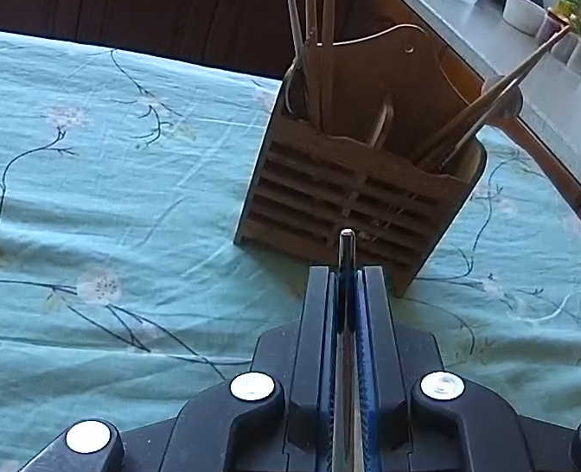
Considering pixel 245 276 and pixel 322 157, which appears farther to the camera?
pixel 245 276

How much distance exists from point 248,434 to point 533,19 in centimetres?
134.0

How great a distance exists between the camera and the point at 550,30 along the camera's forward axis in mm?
1088

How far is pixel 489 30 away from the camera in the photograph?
3.396 feet

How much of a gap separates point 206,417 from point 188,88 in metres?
0.501

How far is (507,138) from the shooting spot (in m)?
0.728

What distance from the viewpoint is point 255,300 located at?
370 mm

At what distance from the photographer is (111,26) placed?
1.235 meters

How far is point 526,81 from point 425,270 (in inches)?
21.89

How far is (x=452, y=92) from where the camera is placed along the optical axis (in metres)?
0.369

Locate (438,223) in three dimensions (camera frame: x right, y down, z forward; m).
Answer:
(0.106, -0.008, 0.371)

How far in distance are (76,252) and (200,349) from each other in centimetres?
10.6

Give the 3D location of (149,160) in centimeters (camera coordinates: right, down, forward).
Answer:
(-12.1, -6.1, 44.0)

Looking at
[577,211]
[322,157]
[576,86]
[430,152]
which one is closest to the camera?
[322,157]

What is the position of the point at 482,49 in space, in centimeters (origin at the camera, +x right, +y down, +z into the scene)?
(35.1, -33.5, 88.2)

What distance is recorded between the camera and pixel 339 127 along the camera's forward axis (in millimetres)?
387

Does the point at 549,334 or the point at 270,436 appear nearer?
the point at 270,436

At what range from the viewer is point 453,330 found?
0.405 meters

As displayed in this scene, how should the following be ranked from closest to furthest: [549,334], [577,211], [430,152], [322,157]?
[322,157]
[430,152]
[549,334]
[577,211]

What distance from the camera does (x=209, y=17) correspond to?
1.279 meters

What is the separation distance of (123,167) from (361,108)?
199 millimetres

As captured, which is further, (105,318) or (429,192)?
(429,192)

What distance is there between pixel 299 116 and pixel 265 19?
109.0 centimetres
